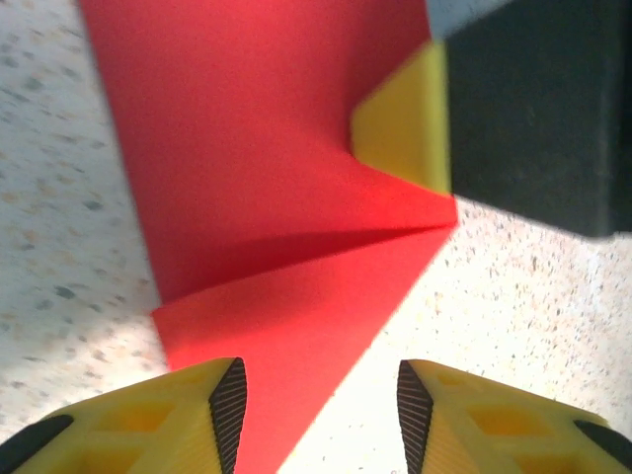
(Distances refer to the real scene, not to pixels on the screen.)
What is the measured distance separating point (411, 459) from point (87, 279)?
10.0 cm

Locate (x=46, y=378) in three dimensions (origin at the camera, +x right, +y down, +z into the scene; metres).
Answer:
(-0.078, 0.041, 0.111)

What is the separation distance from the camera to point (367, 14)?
13.9cm

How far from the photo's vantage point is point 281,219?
5.37 inches

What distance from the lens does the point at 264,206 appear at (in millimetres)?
134

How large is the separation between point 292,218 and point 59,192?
0.234 feet

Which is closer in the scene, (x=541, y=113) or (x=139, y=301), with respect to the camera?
(x=541, y=113)

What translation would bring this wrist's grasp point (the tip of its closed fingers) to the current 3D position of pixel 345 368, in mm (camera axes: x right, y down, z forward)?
(11, 19, 63)

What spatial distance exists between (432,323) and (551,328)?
0.339ft

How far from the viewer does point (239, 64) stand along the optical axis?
0.410ft

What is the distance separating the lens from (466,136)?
0.277 feet

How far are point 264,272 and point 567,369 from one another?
0.742 ft

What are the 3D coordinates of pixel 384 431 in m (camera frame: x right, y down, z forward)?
(0.032, 0.089, 0.175)

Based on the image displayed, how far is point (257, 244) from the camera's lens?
0.13 metres

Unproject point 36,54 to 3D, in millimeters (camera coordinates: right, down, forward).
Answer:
(-76, -49, 103)

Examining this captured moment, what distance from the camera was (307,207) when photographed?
0.14 m

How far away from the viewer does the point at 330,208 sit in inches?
5.59

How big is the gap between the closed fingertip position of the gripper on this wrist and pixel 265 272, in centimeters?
5.1

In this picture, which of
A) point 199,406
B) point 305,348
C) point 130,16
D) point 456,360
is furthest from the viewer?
point 456,360

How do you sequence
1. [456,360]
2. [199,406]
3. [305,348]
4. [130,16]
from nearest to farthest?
[199,406] < [130,16] < [305,348] < [456,360]

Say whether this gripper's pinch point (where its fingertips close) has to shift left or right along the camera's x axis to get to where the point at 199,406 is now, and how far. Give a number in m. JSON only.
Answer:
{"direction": "left", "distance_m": 0.022}

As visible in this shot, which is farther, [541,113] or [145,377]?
[145,377]

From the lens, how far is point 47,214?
10.7 cm

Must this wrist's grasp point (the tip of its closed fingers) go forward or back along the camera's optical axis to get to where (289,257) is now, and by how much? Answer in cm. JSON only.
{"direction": "forward", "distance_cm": 4.5}

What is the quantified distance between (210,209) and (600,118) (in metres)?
0.10

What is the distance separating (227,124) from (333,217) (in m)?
0.05
